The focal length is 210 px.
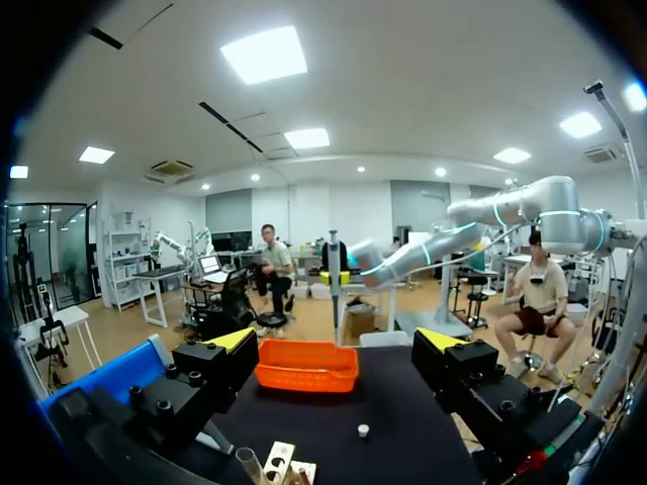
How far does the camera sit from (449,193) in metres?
5.156

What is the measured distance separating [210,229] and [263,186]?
2107mm

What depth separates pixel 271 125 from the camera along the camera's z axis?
2398 millimetres

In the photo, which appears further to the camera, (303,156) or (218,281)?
(303,156)

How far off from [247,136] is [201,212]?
13.576 ft

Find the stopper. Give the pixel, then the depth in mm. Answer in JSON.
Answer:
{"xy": [362, 430], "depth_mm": 326}

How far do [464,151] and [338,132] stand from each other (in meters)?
2.339

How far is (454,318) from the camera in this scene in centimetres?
229.2

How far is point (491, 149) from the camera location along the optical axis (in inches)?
106.89

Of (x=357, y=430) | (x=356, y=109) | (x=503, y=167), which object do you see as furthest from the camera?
(x=503, y=167)

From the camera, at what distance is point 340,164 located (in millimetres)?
4015

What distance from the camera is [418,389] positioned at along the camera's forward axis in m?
0.469

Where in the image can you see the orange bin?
(306, 366)

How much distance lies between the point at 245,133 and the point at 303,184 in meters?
2.762

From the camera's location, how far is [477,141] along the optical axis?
2572 millimetres

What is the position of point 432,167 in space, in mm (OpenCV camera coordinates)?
(2106, -1827, 3990)

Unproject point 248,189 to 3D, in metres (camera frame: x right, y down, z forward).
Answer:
(-2.383, -1.763, 5.477)

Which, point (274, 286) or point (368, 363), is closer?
point (368, 363)

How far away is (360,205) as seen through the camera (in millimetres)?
5306
